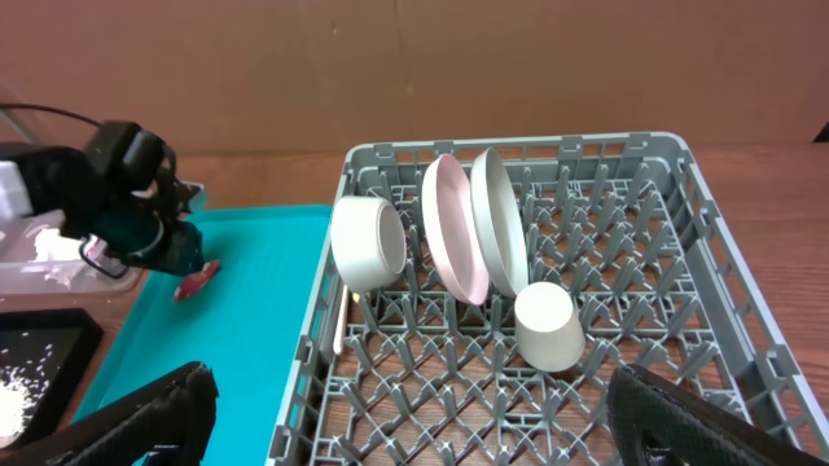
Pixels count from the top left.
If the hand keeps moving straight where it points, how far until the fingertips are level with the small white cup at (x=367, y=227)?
Around 340 mm
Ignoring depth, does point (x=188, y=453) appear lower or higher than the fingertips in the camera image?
Lower
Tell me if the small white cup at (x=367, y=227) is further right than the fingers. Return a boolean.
False
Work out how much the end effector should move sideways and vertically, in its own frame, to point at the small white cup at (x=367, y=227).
49 mm left; 112 mm down
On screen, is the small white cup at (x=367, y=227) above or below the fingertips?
Above
